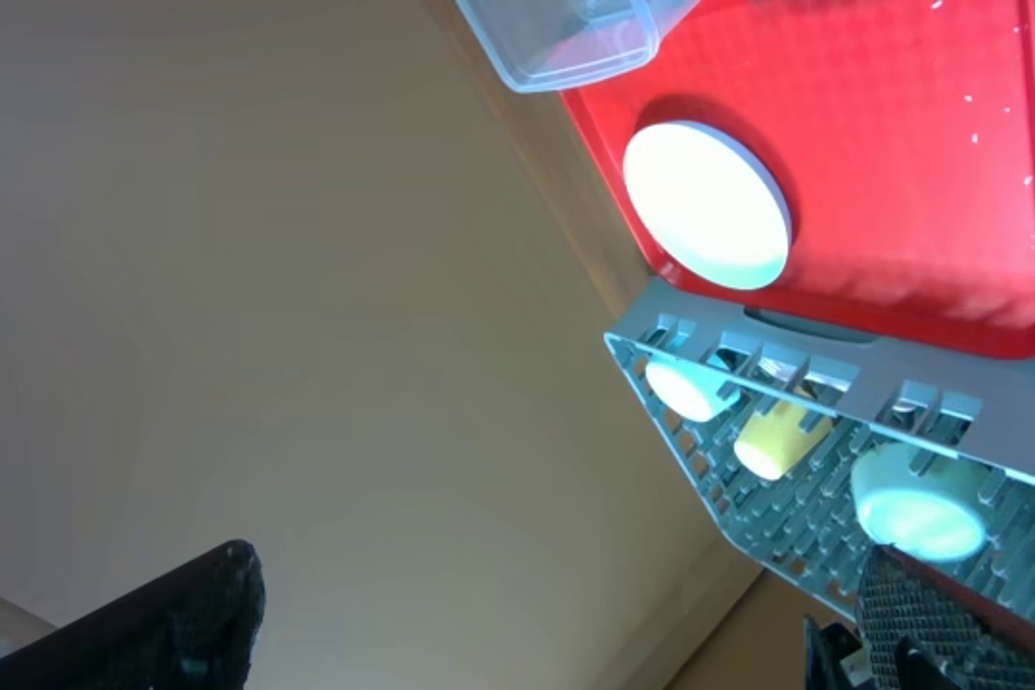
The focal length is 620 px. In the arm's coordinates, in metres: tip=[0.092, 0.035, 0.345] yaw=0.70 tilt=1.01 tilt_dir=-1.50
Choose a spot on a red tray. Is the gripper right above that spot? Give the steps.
Red tray: at (874, 92)
Spot straight below the gripper: above the image
Error right in the image ≈ -0.057 m
Error up in the image ≈ -0.201 m
Image right, in the arm's axes = (cos(yaw), sin(yaw)) = (cos(0.70), sin(0.70)) = (0.765, 0.644)
Image up, in the arm's axes = (-sin(yaw), cos(yaw)) = (-0.644, 0.765)
Move = error right × image right + error up × image up = -0.057 × (0.765, 0.644) + (-0.201) × (-0.644, 0.765) = (0.086, -0.190) m
New position = tip + move = (0.092, 0.035) + (0.086, -0.190) = (0.178, -0.155) m
Length of the move = √(0.086² + (-0.190)²) = 0.209 m
Lined up (within 0.02 m)? 0.209 ≥ 0.02, so no
